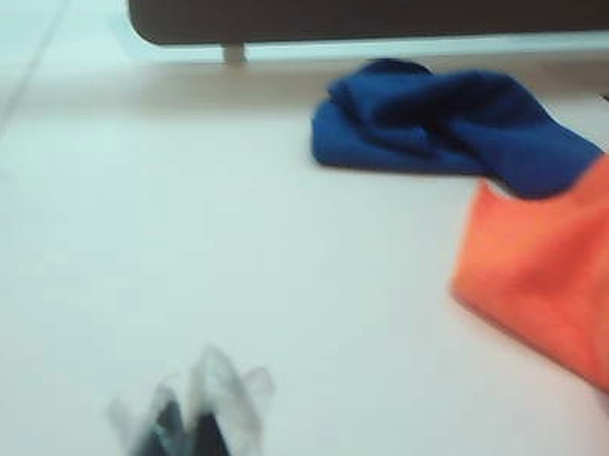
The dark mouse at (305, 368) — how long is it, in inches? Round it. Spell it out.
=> Not in this picture.
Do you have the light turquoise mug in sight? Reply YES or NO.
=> NO.
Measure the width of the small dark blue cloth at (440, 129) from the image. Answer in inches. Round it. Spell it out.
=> Three inches.
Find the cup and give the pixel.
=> Can't see any cup.
